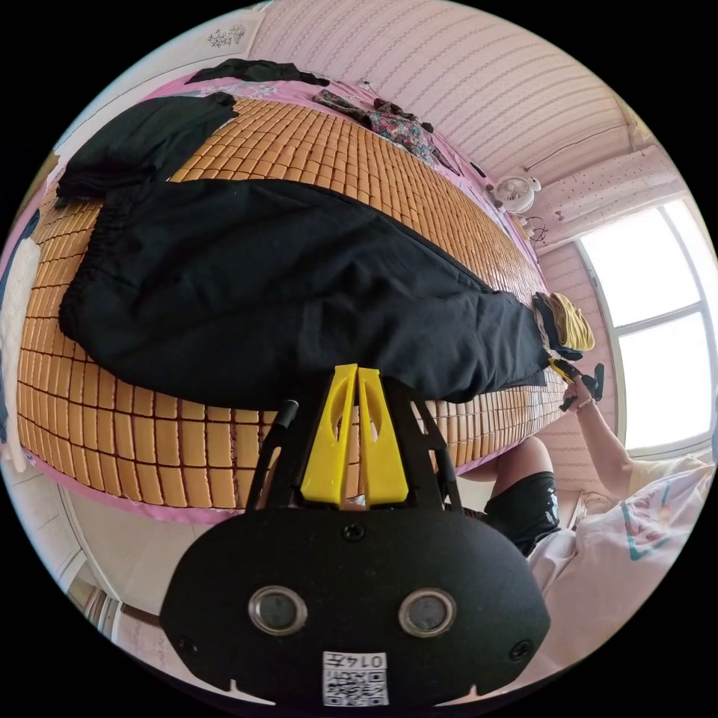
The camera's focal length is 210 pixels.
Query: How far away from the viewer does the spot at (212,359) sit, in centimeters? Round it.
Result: 14 centimeters
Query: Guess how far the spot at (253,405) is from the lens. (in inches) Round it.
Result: 6 inches
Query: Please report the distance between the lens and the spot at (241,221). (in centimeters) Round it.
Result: 16 centimeters
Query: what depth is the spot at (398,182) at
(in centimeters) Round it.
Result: 35 centimeters
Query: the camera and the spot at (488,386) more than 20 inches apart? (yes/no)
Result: No
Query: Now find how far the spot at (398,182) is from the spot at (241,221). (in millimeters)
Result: 378 millimeters
